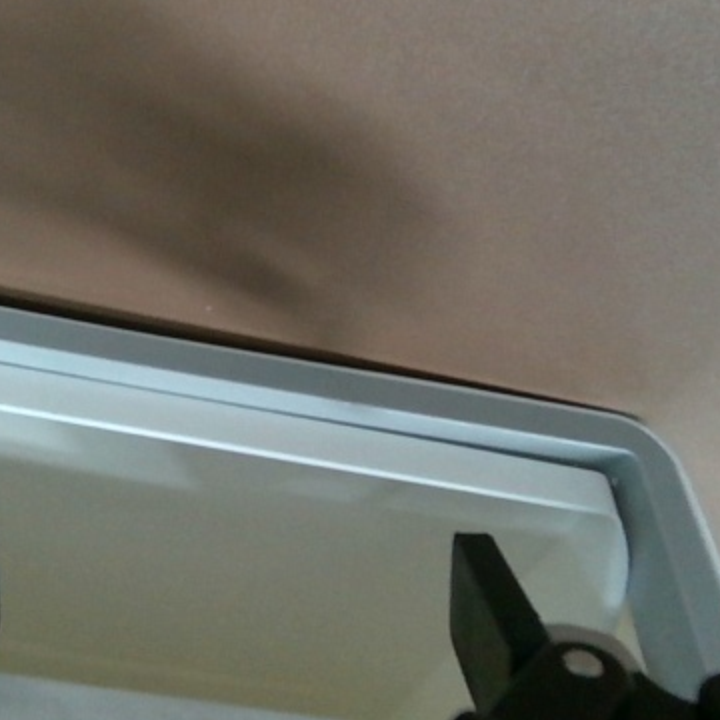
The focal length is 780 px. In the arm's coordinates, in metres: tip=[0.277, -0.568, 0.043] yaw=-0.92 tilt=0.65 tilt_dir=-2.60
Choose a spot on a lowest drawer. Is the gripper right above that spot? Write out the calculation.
Lowest drawer: at (225, 493)
Spot straight below the gripper: (237, 466)
Offset right in the picture ≈ -0.004 m
Offset up in the picture ≈ -0.015 m
Picture right, in the arm's axes = (cos(yaw), sin(yaw)) = (cos(-0.92), sin(-0.92)) = (0.606, -0.796)
Picture up, in the arm's axes = (-sin(yaw), cos(yaw)) = (0.796, 0.606)
Move = offset right × picture right + offset up × picture up = -0.004 × (0.606, -0.796) + (-0.015) × (0.796, 0.606) = (-0.014, -0.006) m
Target = tip + move = (0.277, -0.568) + (-0.014, -0.006) = (0.263, -0.574) m
Length of the move = √((-0.014)² + (-0.006)²) = 0.015 m
Lined up (within 0.02 m)? 0.015 < 0.02, so yes
